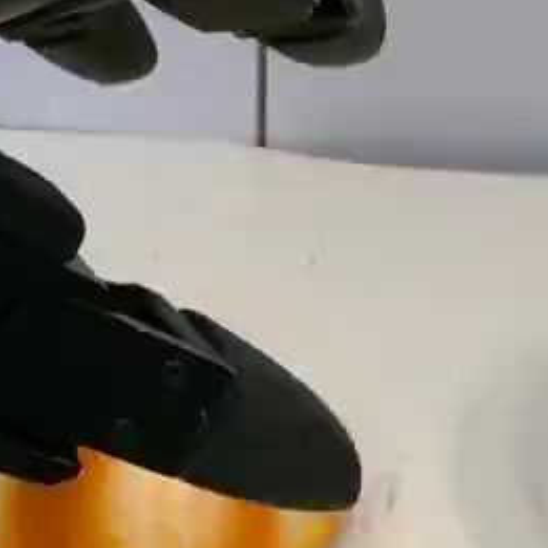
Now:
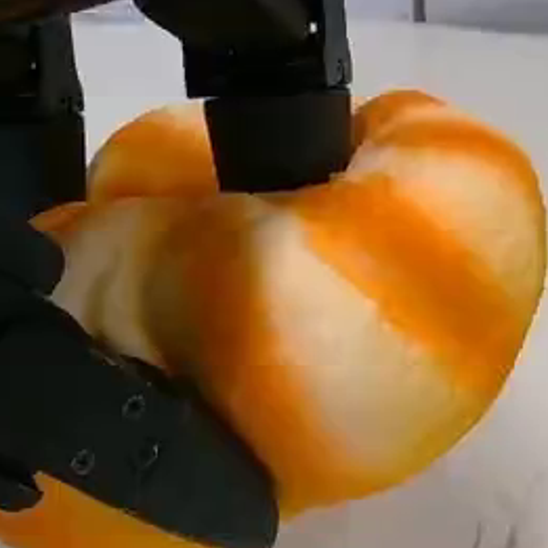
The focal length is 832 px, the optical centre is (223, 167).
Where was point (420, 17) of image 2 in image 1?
[262, 143]
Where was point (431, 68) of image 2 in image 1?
[278, 183]
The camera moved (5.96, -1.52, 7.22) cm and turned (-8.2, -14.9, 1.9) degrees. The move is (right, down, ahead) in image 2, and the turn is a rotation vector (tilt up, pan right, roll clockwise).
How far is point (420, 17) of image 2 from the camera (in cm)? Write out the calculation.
Same point in image 1: (262, 143)
Lens distortion: small
Corrected for the turn = (262, 143) rotated by (8.2, 14.9, -1.9) degrees = (486, 13)
Shift in x = 486 − 420 = 66 px
Pixels from centre = 486 − 223 = 263 px
Depth = (focal length × move right − pixels from centre × move ahead) / shift = (832 × 5.96 − 263 × 7.22) / 66 = (4958.72 − 1898.86) / 66 = 3059.86 / 66 = 46.4 cm
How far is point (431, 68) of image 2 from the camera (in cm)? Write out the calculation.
Same point in image 1: (278, 183)
Lens distortion: small
Corrected for the turn = (278, 183) rotated by (8.2, 14.9, -1.9) degrees = (505, 55)
Shift in x = 505 − 431 = 74 px
Pixels from centre = 505 − 223 = 282 px
Depth = (focal length × move right − pixels from centre × move ahead) / shift = (832 × 5.96 − 282 × 7.22) / 74 = (4958.72 − 2036.04) / 74 = 2922.68 / 74 = 39.5 cm
